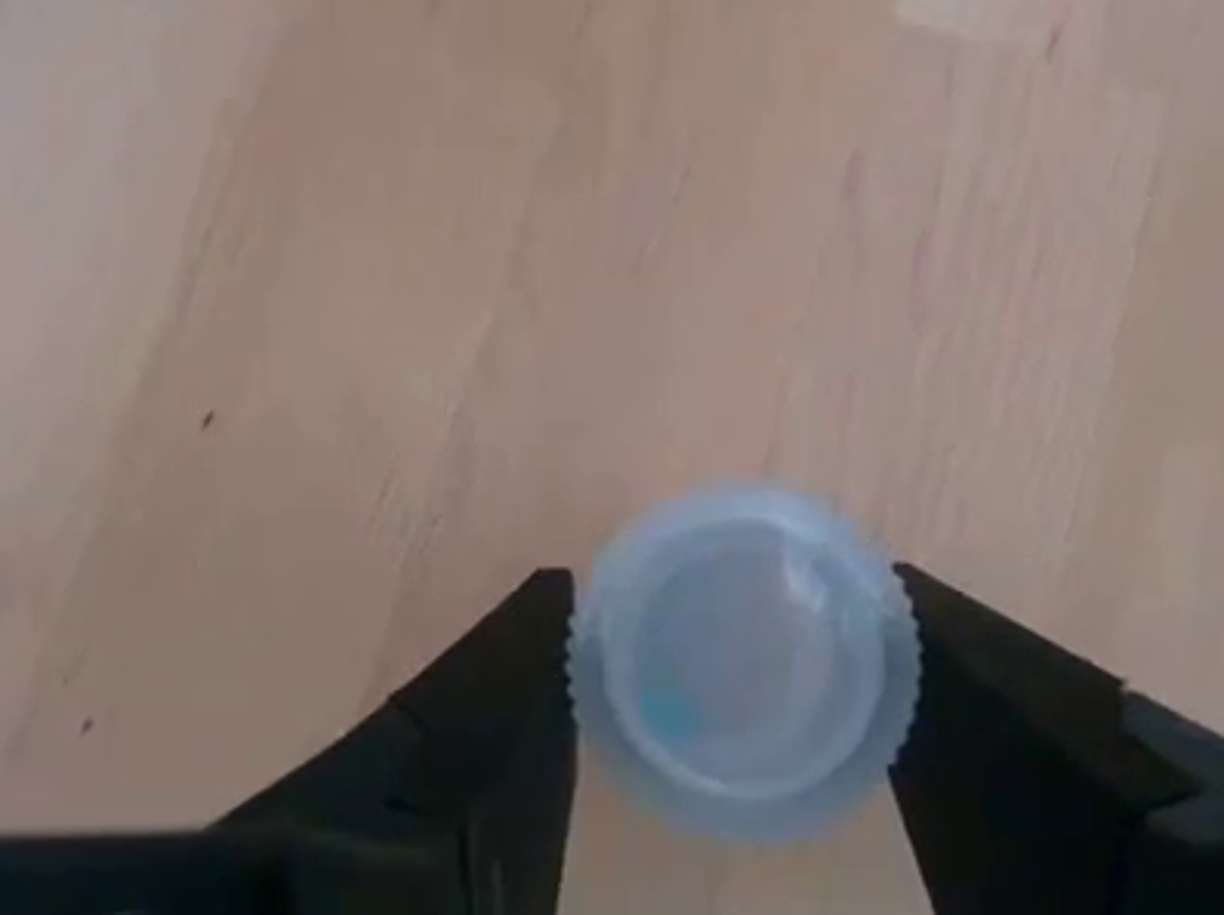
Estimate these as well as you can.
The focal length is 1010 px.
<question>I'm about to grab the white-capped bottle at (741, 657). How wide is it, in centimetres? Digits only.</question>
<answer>3.1</answer>
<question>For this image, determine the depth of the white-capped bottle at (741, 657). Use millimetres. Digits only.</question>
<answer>89</answer>
